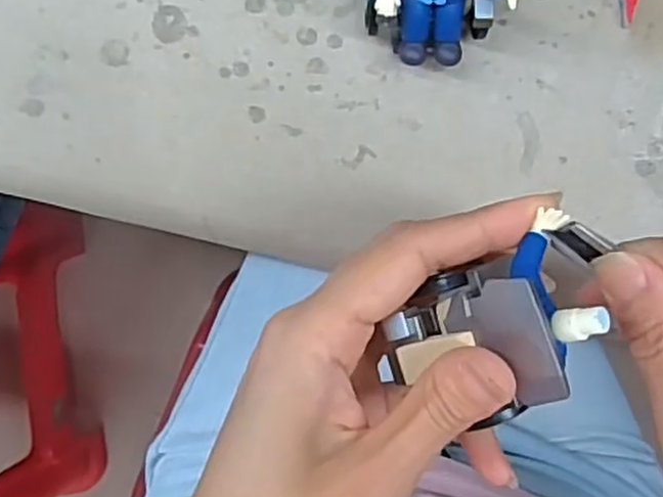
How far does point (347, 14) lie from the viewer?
1.030 feet

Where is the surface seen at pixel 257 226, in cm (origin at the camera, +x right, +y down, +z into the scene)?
(-2.8, -0.9, 31.9)

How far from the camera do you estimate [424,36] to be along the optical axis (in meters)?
0.29

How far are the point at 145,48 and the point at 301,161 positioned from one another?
0.07 m

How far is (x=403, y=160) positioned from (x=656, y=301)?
134 mm

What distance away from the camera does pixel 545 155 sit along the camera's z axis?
31.5cm

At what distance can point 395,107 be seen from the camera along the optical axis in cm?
31.5

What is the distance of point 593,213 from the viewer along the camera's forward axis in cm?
31.5

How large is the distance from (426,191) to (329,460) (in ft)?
0.47

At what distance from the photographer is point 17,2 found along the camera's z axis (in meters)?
0.31

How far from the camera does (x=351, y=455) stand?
0.666 feet

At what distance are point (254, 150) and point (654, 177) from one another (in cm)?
16.8

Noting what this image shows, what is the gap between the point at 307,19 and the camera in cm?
31.4

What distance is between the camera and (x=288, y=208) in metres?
0.32

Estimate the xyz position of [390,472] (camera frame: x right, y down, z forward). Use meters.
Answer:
(0.016, 0.058, 0.199)

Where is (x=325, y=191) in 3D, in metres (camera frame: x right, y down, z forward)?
(-0.001, -0.023, 0.316)

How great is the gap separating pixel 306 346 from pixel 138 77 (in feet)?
0.53
